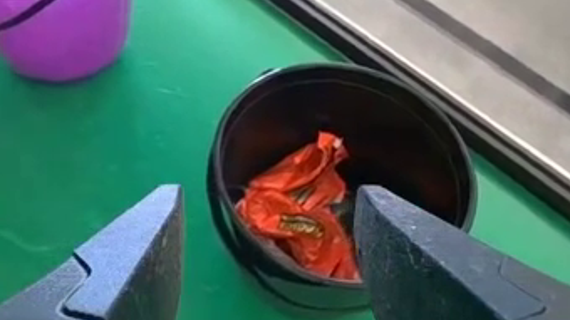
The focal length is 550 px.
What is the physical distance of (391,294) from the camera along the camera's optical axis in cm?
9.3

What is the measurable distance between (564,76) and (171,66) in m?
1.59

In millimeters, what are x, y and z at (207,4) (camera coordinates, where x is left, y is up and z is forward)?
(78, 155, 530)

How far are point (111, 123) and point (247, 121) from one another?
0.15 m

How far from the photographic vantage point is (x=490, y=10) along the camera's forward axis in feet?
6.14

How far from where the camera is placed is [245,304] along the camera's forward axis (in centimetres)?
37.6

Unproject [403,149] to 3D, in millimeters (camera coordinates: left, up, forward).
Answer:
(-77, 7, 370)

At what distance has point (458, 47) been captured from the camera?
1.75m

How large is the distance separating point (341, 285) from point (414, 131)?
5.07 inches

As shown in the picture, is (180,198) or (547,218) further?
(547,218)

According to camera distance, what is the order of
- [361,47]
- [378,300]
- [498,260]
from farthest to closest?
[361,47] > [378,300] > [498,260]

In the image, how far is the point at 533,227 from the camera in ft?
1.45

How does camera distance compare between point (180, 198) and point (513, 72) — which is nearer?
point (180, 198)

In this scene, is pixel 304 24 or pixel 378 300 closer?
pixel 378 300

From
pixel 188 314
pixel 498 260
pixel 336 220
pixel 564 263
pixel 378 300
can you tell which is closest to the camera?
pixel 498 260

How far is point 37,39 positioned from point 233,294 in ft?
0.76

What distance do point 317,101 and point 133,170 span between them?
0.16 metres

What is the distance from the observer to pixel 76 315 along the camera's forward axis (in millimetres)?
59

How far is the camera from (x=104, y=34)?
0.41 metres

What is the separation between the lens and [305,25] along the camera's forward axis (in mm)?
529

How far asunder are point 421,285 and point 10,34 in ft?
1.25

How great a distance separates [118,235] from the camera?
80 millimetres

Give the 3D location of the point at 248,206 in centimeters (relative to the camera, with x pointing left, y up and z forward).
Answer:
(2.5, -3.1, 36.5)
